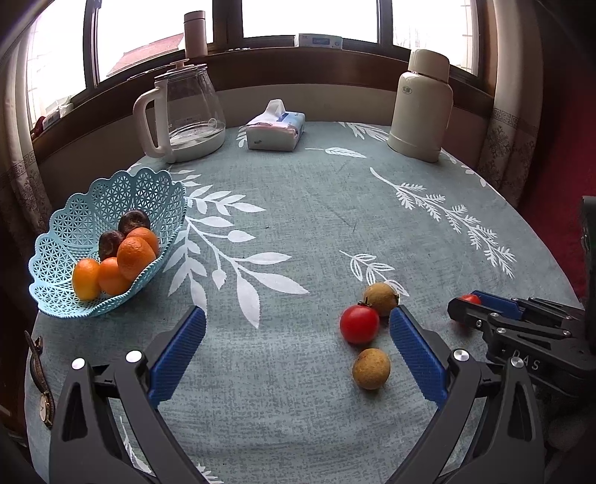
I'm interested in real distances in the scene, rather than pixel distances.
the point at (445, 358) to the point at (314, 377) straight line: 9.6 centimeters.
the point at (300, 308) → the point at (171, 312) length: 11.1 centimeters.
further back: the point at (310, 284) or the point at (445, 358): The point at (310, 284).
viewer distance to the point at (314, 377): 13.5 centimeters.
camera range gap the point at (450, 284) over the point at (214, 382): 6.1 centimeters.
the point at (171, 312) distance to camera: 16.9 centimeters.
